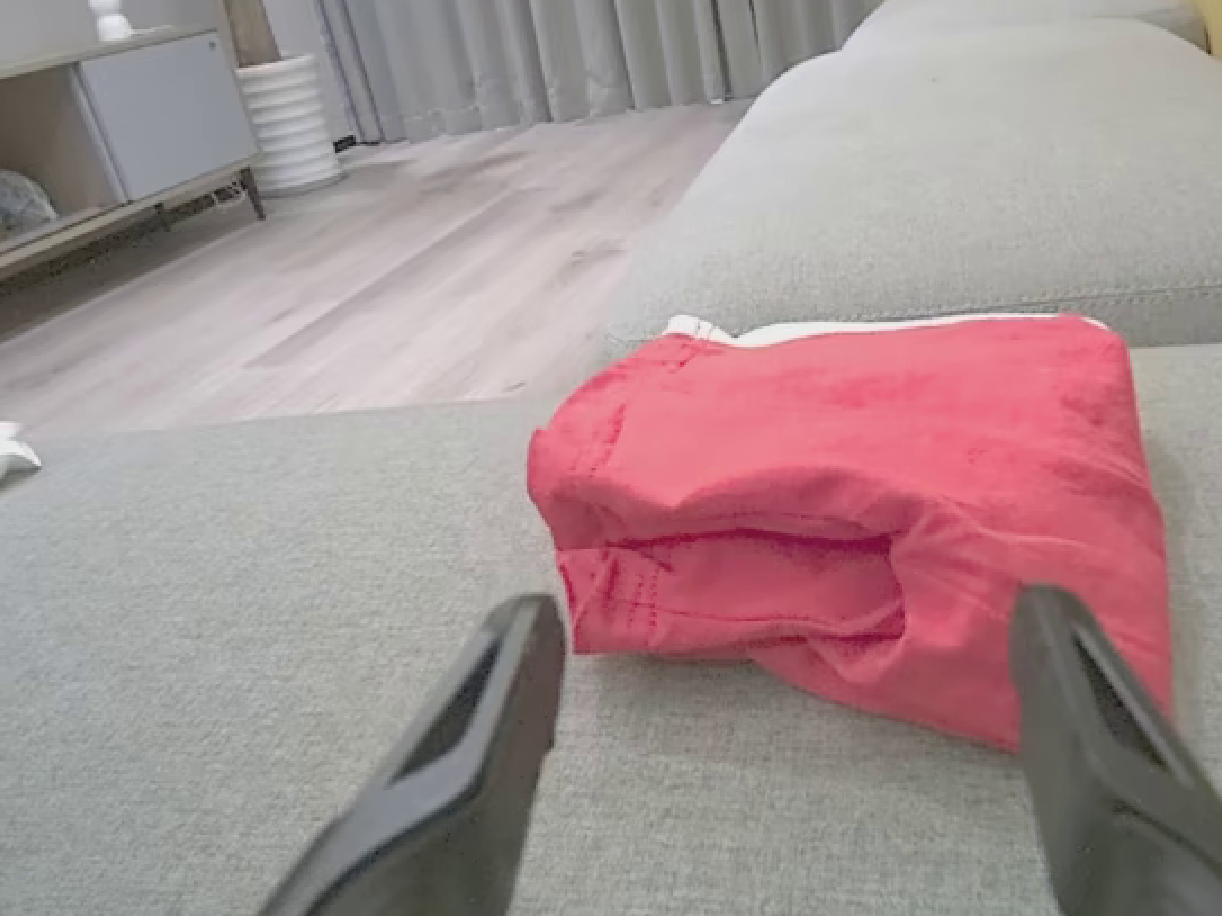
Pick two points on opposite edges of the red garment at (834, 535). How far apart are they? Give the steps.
Physical span ~ 14.7 cm
Edge pixels: (555, 540), (1163, 530)
Apparent span = sqrt((1163 - 555)**2 + (540 - 530)**2) = 608 px
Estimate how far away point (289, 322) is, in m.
2.087
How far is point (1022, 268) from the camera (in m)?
0.652
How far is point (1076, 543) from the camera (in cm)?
24.3
